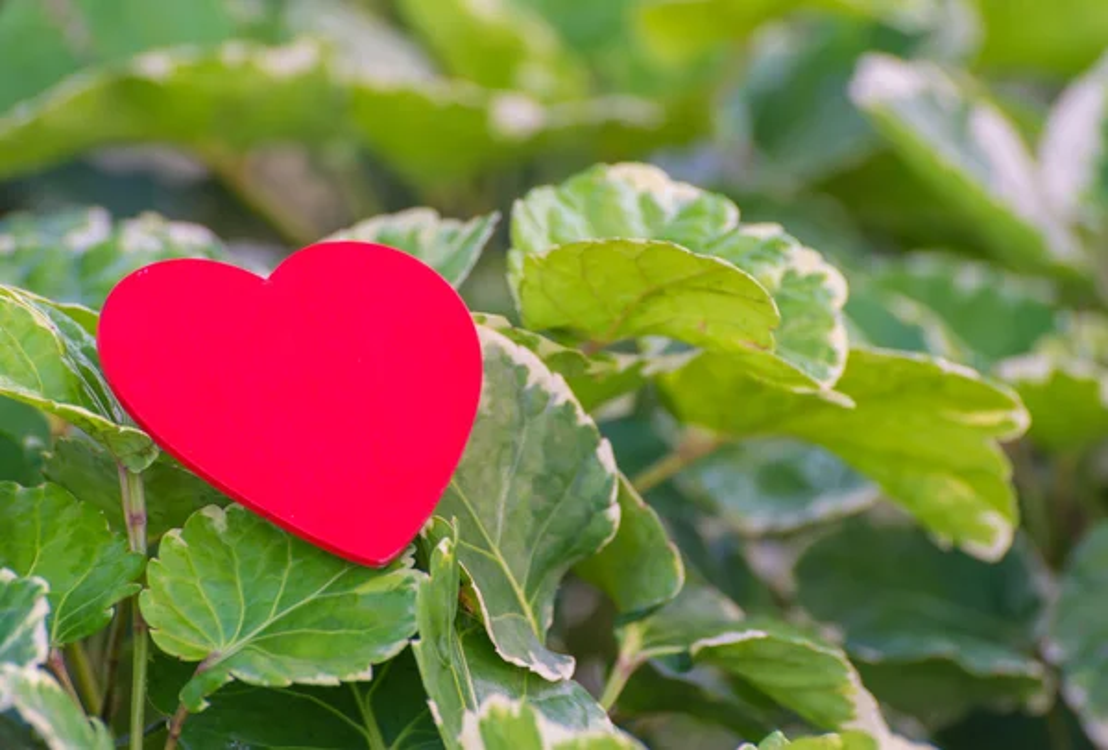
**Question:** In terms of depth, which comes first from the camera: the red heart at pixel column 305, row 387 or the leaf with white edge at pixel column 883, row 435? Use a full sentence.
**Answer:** Of the red heart at pixel column 305, row 387 and the leaf with white edge at pixel column 883, row 435, the shallower in depth is the red heart.

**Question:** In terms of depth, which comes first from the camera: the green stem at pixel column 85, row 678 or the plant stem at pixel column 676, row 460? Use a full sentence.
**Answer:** Of the green stem at pixel column 85, row 678 and the plant stem at pixel column 676, row 460, the shallower in depth is the green stem.

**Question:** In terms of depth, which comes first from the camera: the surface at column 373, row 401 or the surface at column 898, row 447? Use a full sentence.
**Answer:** Of the surface at column 373, row 401 and the surface at column 898, row 447, the shallower in depth is the surface at column 373, row 401.

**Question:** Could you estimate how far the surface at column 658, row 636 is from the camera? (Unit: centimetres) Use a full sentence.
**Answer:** The surface at column 658, row 636 is at a depth of 31.8 centimeters.

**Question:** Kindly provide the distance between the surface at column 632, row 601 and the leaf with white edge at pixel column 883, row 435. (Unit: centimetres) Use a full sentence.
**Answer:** The 3D distance between the surface at column 632, row 601 and the leaf with white edge at pixel column 883, row 435 comes to 6.3 centimeters.

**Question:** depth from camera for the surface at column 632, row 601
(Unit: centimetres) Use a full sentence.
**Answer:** The surface at column 632, row 601 has a depth from the camera of 31.4 centimeters.

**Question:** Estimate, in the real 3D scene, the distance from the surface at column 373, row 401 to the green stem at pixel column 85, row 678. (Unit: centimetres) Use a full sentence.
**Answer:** The real-world distance between the surface at column 373, row 401 and the green stem at pixel column 85, row 678 is approximately 6.9 centimeters.

